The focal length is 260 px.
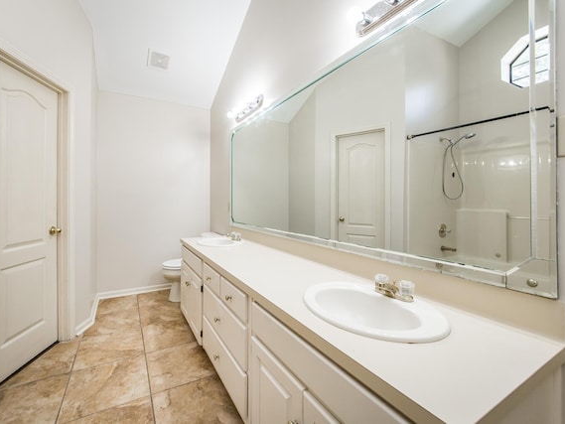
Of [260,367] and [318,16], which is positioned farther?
[318,16]

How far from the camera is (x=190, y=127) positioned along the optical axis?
3.53 m

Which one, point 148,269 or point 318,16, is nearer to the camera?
point 318,16

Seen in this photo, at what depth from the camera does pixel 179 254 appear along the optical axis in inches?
137

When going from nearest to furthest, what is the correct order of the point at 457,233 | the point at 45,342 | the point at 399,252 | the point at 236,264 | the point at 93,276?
the point at 457,233 → the point at 399,252 → the point at 236,264 → the point at 45,342 → the point at 93,276

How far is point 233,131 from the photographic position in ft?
8.99

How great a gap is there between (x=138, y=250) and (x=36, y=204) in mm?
1464

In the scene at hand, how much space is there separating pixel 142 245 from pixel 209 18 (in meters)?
2.66

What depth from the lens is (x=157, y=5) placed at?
91.8 inches

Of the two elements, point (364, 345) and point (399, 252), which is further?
point (399, 252)

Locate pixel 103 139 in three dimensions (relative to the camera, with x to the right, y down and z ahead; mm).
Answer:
(-2071, -842, 3049)

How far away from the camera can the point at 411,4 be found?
101 cm

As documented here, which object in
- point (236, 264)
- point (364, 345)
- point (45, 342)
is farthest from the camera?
point (45, 342)

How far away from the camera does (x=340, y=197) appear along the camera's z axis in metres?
1.43

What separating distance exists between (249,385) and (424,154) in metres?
1.24

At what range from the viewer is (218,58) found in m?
2.94

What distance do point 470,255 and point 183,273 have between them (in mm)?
2220

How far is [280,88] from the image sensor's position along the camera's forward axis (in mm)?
1973

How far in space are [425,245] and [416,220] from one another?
0.11 m

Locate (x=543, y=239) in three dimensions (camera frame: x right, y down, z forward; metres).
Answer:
(0.74, 0.08, 0.70)

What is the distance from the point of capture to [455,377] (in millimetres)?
540

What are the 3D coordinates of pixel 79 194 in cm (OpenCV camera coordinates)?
(-171, -15, 223)

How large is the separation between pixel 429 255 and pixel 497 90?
61 cm
